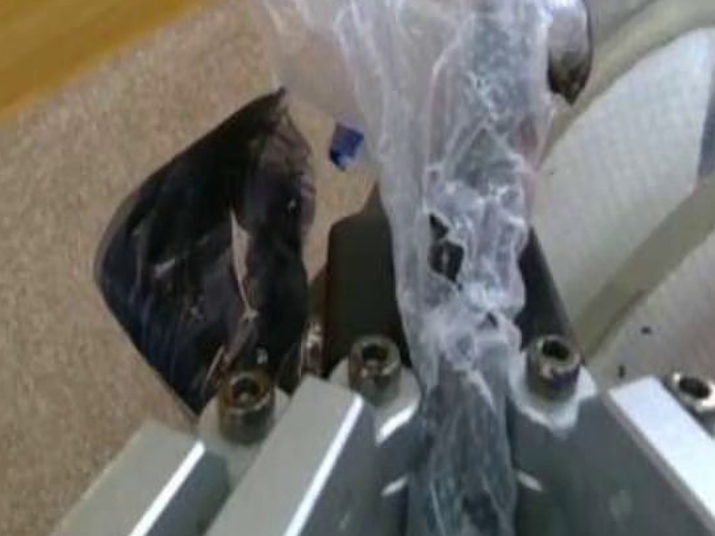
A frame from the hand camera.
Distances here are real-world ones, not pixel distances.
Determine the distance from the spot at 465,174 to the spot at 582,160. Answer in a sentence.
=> The spot at 465,174 and the spot at 582,160 are 7.9 cm apart.
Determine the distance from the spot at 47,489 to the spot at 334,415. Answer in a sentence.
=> The spot at 47,489 and the spot at 334,415 are 39.1 cm apart.
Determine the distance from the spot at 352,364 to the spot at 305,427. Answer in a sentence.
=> The spot at 352,364 and the spot at 305,427 are 1.5 cm apart.
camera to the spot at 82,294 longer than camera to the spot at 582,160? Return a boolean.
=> true
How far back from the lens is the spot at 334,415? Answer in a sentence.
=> The picture puts the spot at 334,415 at a depth of 8.5 cm.
